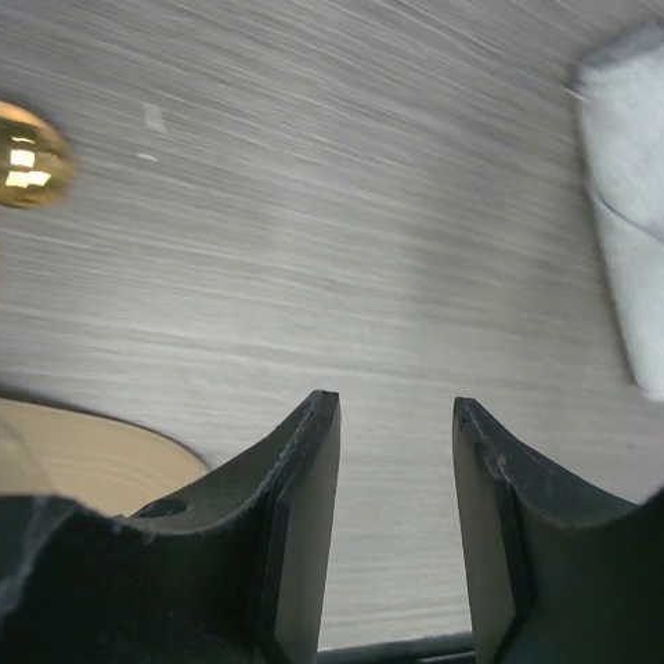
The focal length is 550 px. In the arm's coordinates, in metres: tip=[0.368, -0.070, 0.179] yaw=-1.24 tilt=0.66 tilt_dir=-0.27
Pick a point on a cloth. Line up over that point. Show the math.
Cloth: pixel (643, 90)
Going straight down, the gripper lands at: (271, 272)
Error right in the picture ≈ 0.216 m
Error up in the picture ≈ 0.096 m
Picture right, in the arm's axes = (cos(yaw), sin(yaw)) = (cos(-1.24), sin(-1.24)) = (0.325, -0.946)
Picture up, in the arm's axes = (-sin(yaw), cos(yaw)) = (0.946, 0.325)
Move = error right × picture right + error up × picture up = 0.216 × (0.325, -0.946) + 0.096 × (0.946, 0.325) = (0.161, -0.173) m
Target = tip + move = (0.368, -0.070) + (0.161, -0.173) = (0.529, -0.243) m
Distance to move = √(0.161² + (-0.173)²) = 0.236 m
Lined up before moving (within 0.02 m)? 0.236 ≥ 0.02, so no
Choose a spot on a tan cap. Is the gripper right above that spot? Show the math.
Tan cap: pixel (22, 448)
Going straight down, the gripper lands at: (271, 272)
Error right in the picture ≈ -0.125 m
Error up in the picture ≈ -0.069 m
Picture right, in the arm's axes = (cos(yaw), sin(yaw)) = (cos(-1.24), sin(-1.24)) = (0.325, -0.946)
Picture up, in the arm's axes = (-sin(yaw), cos(yaw)) = (0.946, 0.325)
Move = error right × picture right + error up × picture up = -0.125 × (0.325, -0.946) + (-0.069) × (0.946, 0.325) = (-0.106, 0.096) m
Target = tip + move = (0.368, -0.070) + (-0.106, 0.096) = (0.262, 0.026) m
Distance to move = √((-0.106)² + 0.096²) = 0.143 m
Lined up (within 0.02 m)? 0.143 ≥ 0.02, so no
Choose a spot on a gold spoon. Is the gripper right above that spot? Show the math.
Gold spoon: pixel (15, 158)
Going straight down, the gripper lands at: (271, 272)
Error right in the picture ≈ -0.104 m
Error up in the picture ≈ 0.060 m
Picture right, in the arm's axes = (cos(yaw), sin(yaw)) = (cos(-1.24), sin(-1.24)) = (0.325, -0.946)
Picture up, in the arm's axes = (-sin(yaw), cos(yaw)) = (0.946, 0.325)
Move = error right × picture right + error up × picture up = -0.104 × (0.325, -0.946) + 0.060 × (0.946, 0.325) = (0.023, 0.118) m
Target = tip + move = (0.368, -0.070) + (0.023, 0.118) = (0.391, 0.048) m
Distance to move = √(0.023² + 0.118²) = 0.120 m
Lined up (within 0.02 m)? 0.120 ≥ 0.02, so no
